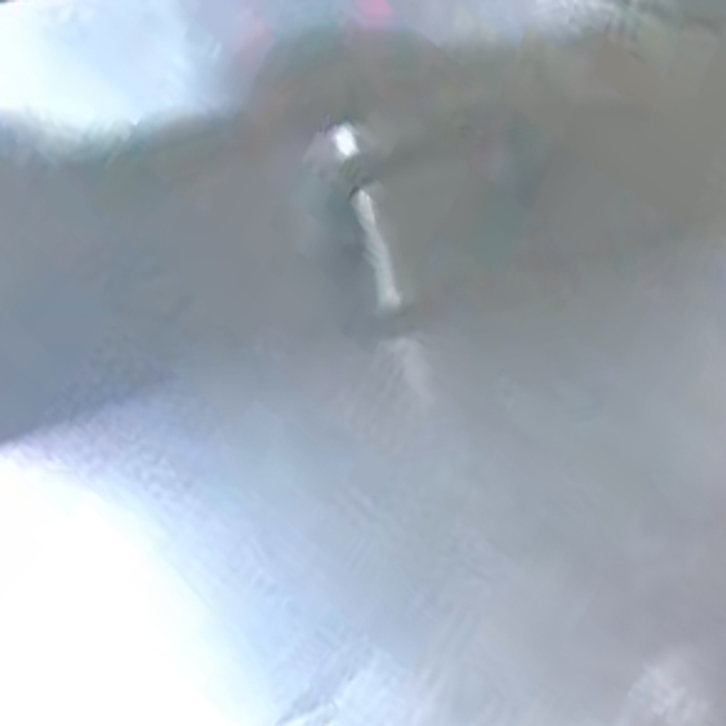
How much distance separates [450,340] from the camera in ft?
2.720

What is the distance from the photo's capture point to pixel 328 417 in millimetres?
805

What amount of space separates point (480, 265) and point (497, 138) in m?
0.071

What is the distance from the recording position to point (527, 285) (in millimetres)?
824

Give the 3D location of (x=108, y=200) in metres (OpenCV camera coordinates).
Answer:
(-0.157, -0.101, 0.930)

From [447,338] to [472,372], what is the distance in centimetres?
2.5

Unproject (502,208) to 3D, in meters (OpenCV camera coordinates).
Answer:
(0.078, -0.086, 0.816)

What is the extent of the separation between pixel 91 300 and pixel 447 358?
0.743ft

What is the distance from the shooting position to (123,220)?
3.073ft

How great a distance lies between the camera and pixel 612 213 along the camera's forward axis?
825 millimetres

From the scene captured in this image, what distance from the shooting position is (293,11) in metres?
1.402

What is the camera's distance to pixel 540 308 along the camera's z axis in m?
0.834

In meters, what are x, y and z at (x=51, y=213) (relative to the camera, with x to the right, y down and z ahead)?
(-0.188, -0.091, 0.911)

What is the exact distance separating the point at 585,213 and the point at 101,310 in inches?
11.80

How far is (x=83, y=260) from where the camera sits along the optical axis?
912mm

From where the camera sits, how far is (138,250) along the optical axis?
0.944 meters

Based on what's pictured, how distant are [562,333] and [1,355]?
0.318 metres
